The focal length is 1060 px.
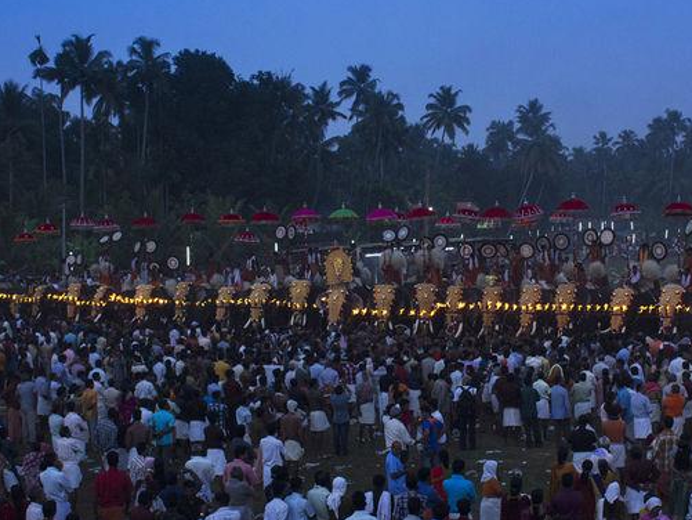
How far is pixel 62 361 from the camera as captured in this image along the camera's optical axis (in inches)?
864

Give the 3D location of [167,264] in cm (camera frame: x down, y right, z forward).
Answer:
(17, -621, 3758)

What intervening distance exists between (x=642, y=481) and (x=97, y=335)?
17.8 meters

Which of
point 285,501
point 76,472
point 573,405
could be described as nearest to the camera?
point 285,501

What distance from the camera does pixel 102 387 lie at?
18.5m

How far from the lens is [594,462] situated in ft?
39.5

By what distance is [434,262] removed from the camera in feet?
102

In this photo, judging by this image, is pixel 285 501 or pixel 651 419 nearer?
pixel 285 501

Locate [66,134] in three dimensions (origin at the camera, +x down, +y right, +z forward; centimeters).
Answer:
(-860, -1915, 7457)

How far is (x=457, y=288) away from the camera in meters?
29.6

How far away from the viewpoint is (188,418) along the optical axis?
16669 millimetres

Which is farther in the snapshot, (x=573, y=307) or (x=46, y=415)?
(x=573, y=307)

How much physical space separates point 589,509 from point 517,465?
545 cm

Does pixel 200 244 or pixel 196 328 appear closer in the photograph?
pixel 196 328

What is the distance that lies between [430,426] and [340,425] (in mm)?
3041

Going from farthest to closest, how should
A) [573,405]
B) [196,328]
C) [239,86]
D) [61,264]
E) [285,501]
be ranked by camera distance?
1. [239,86]
2. [61,264]
3. [196,328]
4. [573,405]
5. [285,501]

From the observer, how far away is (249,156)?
6682 centimetres

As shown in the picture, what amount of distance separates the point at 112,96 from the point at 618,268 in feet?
121

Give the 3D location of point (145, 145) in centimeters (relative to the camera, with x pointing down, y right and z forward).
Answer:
(-744, -1305, 7044)

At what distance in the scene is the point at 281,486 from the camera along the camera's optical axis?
441 inches

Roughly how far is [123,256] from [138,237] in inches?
72.3

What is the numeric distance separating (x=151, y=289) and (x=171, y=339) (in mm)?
9043

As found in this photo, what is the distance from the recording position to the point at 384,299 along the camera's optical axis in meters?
30.1
